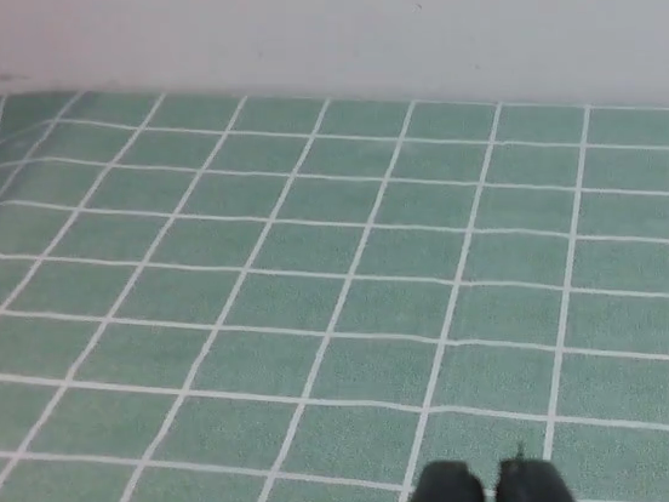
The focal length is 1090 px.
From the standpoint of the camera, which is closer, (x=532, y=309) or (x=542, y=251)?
(x=532, y=309)

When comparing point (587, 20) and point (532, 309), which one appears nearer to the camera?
point (532, 309)

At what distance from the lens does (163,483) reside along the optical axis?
1.269 ft

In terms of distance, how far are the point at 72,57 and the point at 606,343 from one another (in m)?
0.354

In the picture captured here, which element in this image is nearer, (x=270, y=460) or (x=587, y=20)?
(x=270, y=460)

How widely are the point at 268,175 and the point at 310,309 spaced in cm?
11.1

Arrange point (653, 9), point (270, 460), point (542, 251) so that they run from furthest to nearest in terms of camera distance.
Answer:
point (653, 9) → point (542, 251) → point (270, 460)

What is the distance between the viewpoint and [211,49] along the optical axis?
611mm

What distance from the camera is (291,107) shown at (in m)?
0.603

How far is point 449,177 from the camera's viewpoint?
1.757ft

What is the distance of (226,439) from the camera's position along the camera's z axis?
40.1 cm

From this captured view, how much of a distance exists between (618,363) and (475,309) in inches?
2.55

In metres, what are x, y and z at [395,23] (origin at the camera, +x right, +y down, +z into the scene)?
(0.032, -0.120, 0.581)

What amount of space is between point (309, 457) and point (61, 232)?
0.191 metres

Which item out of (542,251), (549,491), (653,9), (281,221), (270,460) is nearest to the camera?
(549,491)

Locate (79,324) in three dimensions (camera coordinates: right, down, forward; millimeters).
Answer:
(-103, 30, 464)

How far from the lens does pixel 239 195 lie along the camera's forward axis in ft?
1.754

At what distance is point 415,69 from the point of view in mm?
595

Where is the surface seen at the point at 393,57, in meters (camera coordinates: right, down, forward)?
(0.032, -0.105, 0.594)

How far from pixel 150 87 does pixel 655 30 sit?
27.9cm

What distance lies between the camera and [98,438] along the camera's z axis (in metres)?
0.408

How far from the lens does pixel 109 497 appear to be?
384 mm

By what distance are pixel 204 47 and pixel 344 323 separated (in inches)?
8.91
